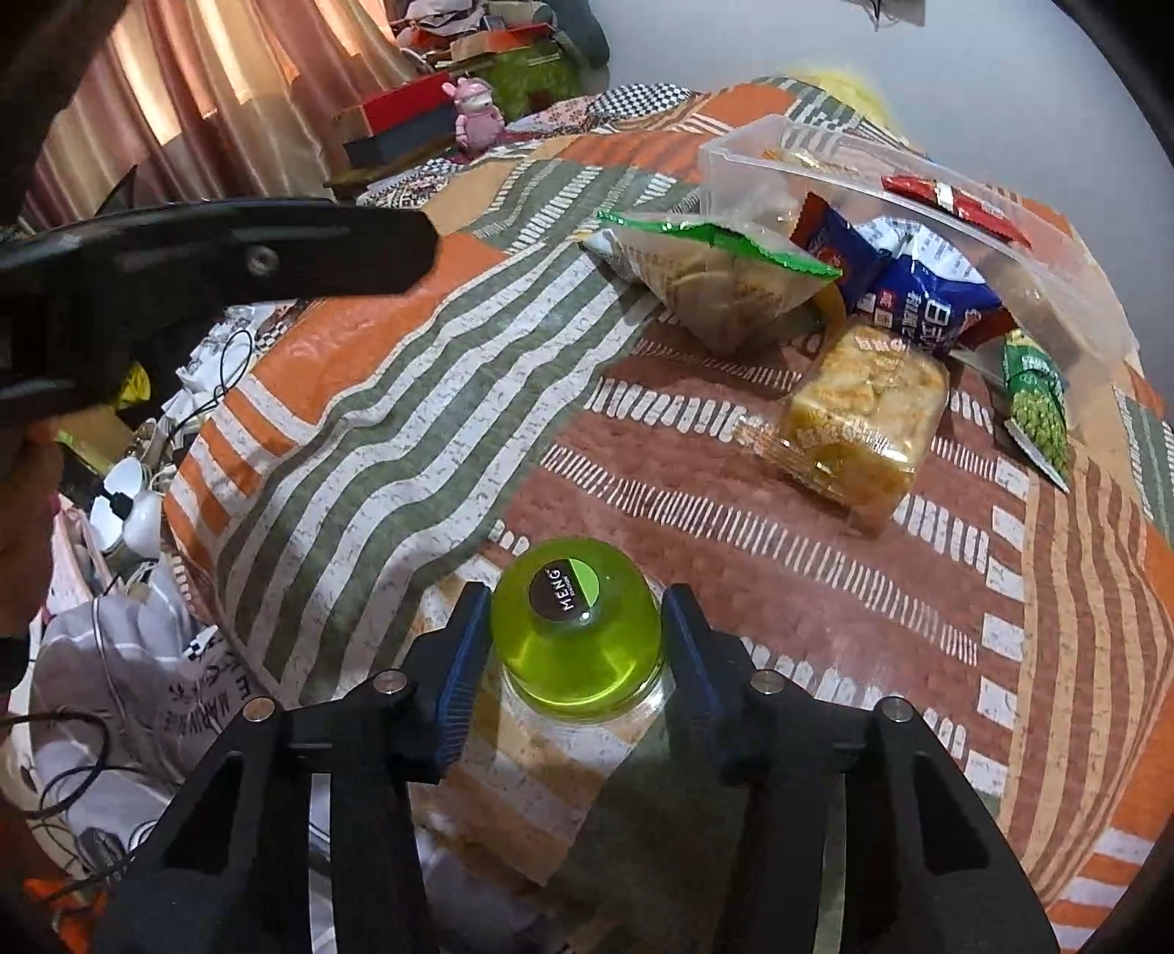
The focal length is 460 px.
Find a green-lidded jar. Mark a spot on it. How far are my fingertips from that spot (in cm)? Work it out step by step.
Where the fingertips would meet: pixel (578, 612), depth ≈ 12.9 cm
Green-lidded jar: pixel (580, 632), depth ≈ 9.5 cm
Ahead = object depth - fingertip depth = 9.5 - 12.9 = -3.4 cm
Right of the fingertips ≈ 0.0 cm
Down from the fingertips ≈ -0.5 cm
Total distance = sqrt(ahead^2 + right^2 + down^2) = sqrt((-3.4)^2 + 0.0^2 + (-0.5)^2) = 3.4 cm
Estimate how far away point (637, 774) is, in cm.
9.4
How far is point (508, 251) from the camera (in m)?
0.274
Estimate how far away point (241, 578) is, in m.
0.137
